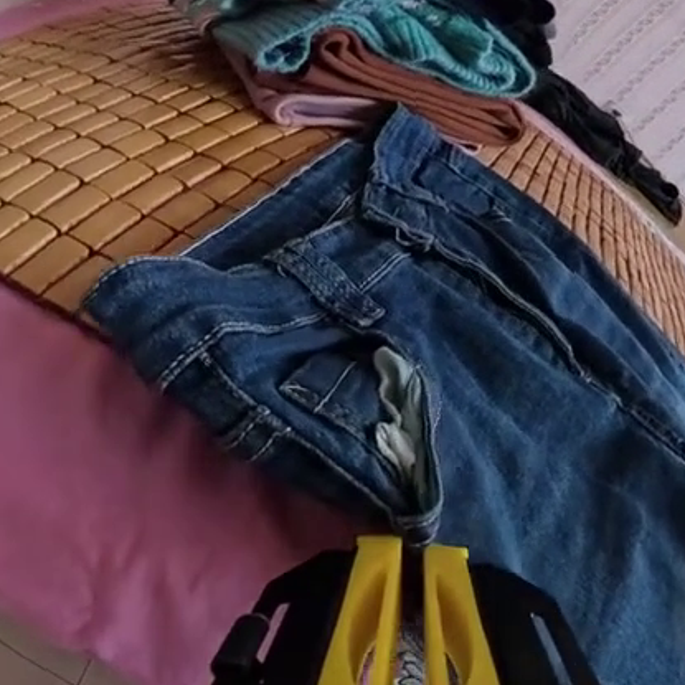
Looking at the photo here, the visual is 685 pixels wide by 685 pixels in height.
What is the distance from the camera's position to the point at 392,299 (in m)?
0.28

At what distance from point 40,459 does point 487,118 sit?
50.9 cm

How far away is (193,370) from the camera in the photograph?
179 millimetres

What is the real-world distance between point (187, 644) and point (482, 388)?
8.39 inches

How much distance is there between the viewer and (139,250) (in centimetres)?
26.6

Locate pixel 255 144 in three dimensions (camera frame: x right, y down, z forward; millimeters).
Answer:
(-72, -165, 382)

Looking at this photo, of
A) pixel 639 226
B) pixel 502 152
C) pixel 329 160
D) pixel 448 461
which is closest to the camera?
pixel 448 461

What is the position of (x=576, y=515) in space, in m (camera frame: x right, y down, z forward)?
(0.141, 0.096, 0.242)

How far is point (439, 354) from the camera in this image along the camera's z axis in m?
0.28

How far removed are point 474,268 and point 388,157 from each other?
15.3cm

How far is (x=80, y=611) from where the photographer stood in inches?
6.33

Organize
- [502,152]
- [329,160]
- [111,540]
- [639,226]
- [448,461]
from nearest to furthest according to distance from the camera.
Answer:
[111,540], [448,461], [329,160], [502,152], [639,226]

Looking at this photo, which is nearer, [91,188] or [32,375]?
[32,375]

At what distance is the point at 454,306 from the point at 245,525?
0.611 feet

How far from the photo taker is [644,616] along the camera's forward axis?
21.1 cm

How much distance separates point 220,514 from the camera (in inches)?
7.40

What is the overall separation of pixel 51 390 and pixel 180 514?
0.09 meters

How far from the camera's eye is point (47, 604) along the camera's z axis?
0.16 meters

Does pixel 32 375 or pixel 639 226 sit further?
pixel 639 226

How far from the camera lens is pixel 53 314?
0.22 metres

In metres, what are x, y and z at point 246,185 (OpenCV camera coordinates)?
(-0.069, -0.115, 0.341)

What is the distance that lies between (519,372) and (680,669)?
0.23m

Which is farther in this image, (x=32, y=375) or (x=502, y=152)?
(x=502, y=152)
